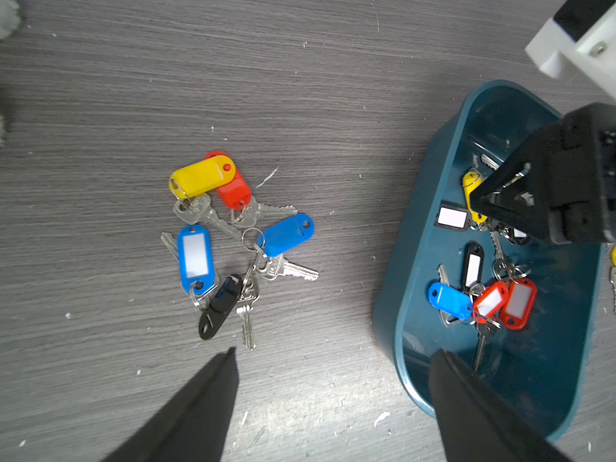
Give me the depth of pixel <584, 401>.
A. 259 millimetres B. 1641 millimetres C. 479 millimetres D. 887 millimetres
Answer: A
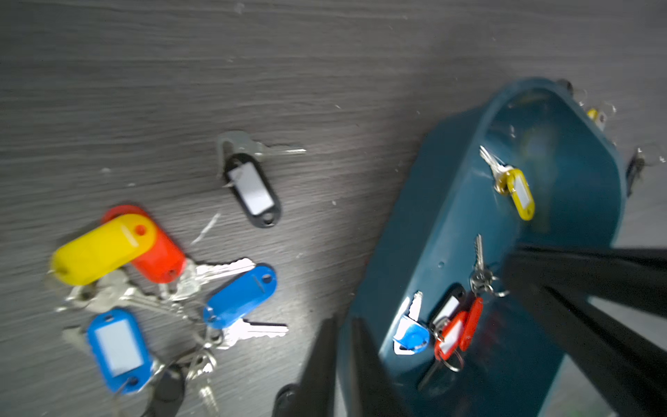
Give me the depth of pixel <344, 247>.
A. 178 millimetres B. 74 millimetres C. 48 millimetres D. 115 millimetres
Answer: A
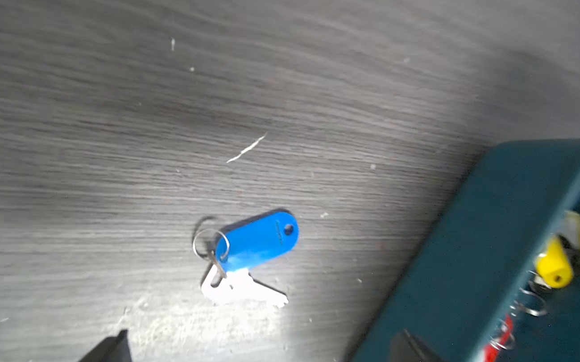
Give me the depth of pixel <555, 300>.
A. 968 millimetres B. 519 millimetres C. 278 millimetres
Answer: C
